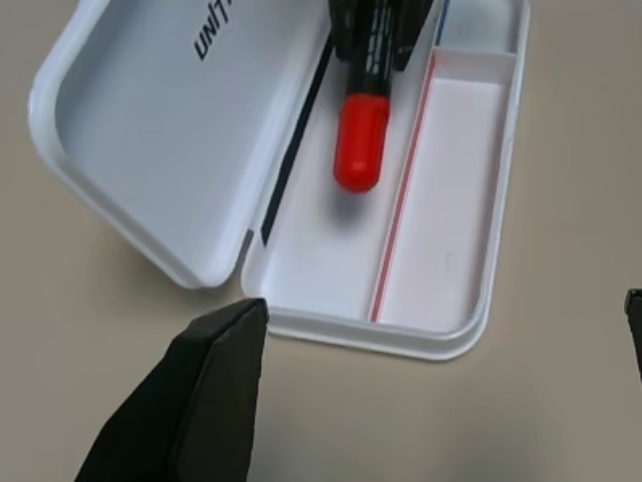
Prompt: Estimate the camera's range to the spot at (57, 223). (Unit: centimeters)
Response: 25.5 cm

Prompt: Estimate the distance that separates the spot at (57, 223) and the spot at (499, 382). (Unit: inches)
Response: 6.9 in

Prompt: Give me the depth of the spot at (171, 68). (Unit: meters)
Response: 0.208 m

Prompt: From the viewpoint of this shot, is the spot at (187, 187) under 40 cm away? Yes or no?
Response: Yes

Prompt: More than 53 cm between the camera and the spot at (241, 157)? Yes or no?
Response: No

